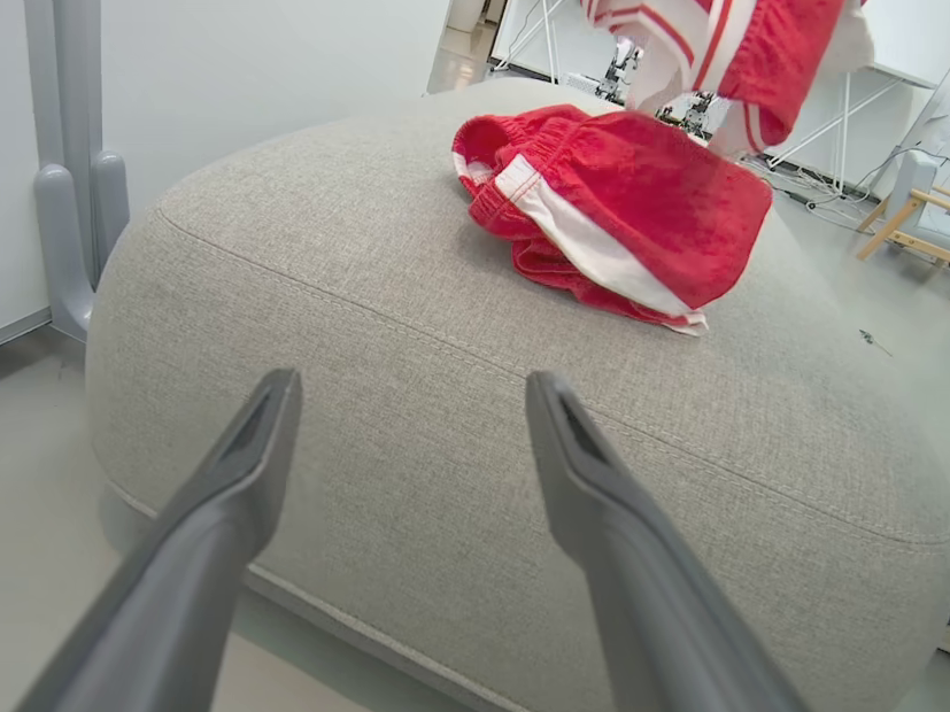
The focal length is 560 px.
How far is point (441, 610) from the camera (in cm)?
33.8
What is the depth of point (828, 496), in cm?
27.6
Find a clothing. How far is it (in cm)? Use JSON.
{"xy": [628, 213], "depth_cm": 30.3}
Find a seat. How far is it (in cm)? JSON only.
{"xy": [940, 227], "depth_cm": 209.4}
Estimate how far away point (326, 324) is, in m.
0.308
